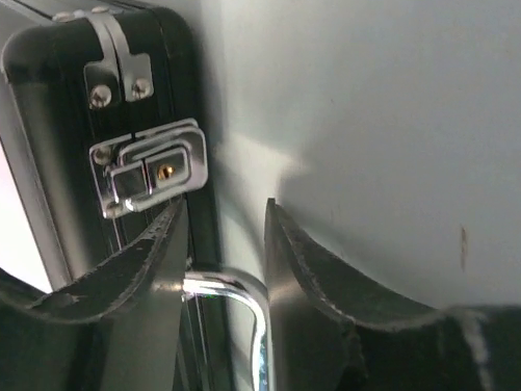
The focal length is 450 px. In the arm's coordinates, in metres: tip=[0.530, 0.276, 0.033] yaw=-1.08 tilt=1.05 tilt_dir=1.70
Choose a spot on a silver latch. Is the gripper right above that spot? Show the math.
Silver latch: at (147, 163)
Going straight down, the gripper lands at: (264, 194)
Offset right in the image ≈ -0.024 m
Offset up in the image ≈ 0.010 m
Image right, in the arm's axes = (cos(yaw), sin(yaw)) = (cos(-1.08), sin(-1.08)) = (0.471, -0.882)
Image up, in the arm's axes = (-sin(yaw), cos(yaw)) = (0.882, 0.471)
Move = offset right × image right + offset up × image up = -0.024 × (0.471, -0.882) + 0.010 × (0.882, 0.471) = (-0.002, 0.026) m
New position = tip + move = (0.530, 0.276) + (-0.002, 0.026) = (0.528, 0.302) m
Length of the move = √((-0.002)² + 0.026²) = 0.026 m
Lined up (within 0.02 m)? 0.026 ≥ 0.02, so no
